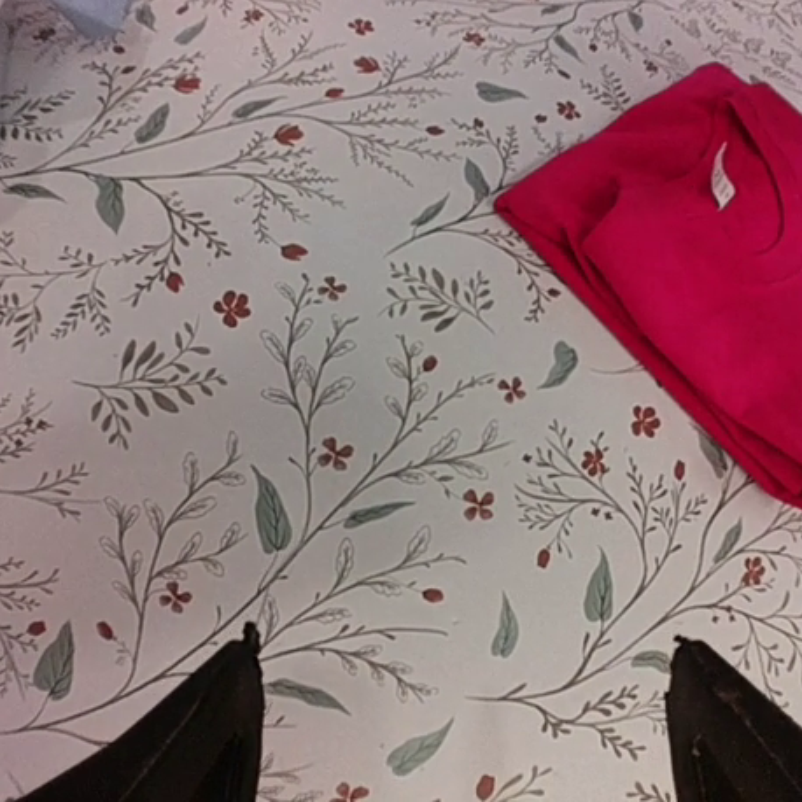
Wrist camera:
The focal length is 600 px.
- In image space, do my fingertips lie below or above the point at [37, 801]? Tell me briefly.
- In the picture, the fingertips are above the point at [37, 801].
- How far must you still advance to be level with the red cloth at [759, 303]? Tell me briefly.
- Close to 23.0 cm.
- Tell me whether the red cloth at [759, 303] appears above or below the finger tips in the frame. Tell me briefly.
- The red cloth at [759, 303] appears above the finger tips in the frame.
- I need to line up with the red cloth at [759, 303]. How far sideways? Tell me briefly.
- 16.3 cm right, approximately.
